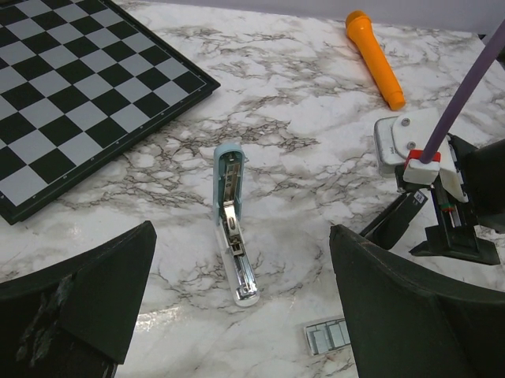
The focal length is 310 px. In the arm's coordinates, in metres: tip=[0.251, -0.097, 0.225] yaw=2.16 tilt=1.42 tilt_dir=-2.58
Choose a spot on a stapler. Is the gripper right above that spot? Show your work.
Stapler: at (229, 155)
Spot straight below the gripper: (207, 310)
Gap right in the picture ~ 0.003 m
Gap up in the picture ~ 0.125 m
Picture right, in the arm's axes = (cos(yaw), sin(yaw)) = (cos(2.16), sin(2.16)) = (-0.556, 0.831)
Picture up, in the arm's axes = (-sin(yaw), cos(yaw)) = (-0.831, -0.556)
Move = gap right * picture right + gap up * picture up = 0.003 * (-0.556, 0.831) + 0.125 * (-0.831, -0.556) = (-0.106, -0.067) m
Goal = tip + move = (0.251, -0.097) + (-0.106, -0.067) = (0.145, -0.164) m
Distance to move = sqrt((-0.106)**2 + (-0.067)**2) = 0.125 m
Lined up (within 0.02 m)? 0.125 >= 0.02, so no
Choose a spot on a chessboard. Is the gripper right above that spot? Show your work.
Chessboard: at (91, 83)
Spot straight below the gripper: (207, 310)
Gap right in the picture ~ -0.180 m
Gap up in the picture ~ 0.278 m
Picture right, in the arm's axes = (cos(yaw), sin(yaw)) = (cos(2.16), sin(2.16)) = (-0.556, 0.831)
Picture up, in the arm's axes = (-sin(yaw), cos(yaw)) = (-0.831, -0.556)
Move = gap right * picture right + gap up * picture up = -0.180 * (-0.556, 0.831) + 0.278 * (-0.831, -0.556) = (-0.131, -0.304) m
Goal = tip + move = (0.251, -0.097) + (-0.131, -0.304) = (0.120, -0.401) m
Distance to move = sqrt((-0.131)**2 + (-0.304)**2) = 0.331 m
Lined up (within 0.02 m)? 0.331 >= 0.02, so no
